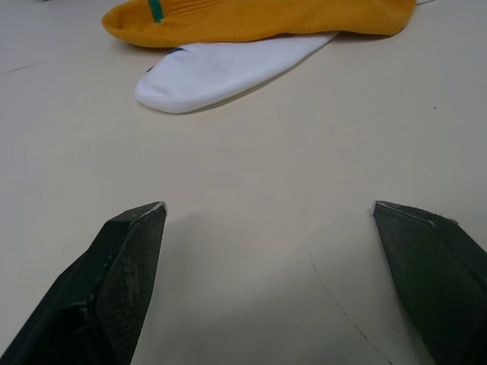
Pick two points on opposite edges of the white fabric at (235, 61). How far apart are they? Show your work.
Real span ~ 11.9 cm
Edges: (135, 96), (313, 34)
Span in pixels = sqrt((313 - 135)**2 + (96 - 34)**2) = 188 px
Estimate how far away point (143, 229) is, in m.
0.079
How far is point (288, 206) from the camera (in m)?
0.112
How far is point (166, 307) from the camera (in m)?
0.095
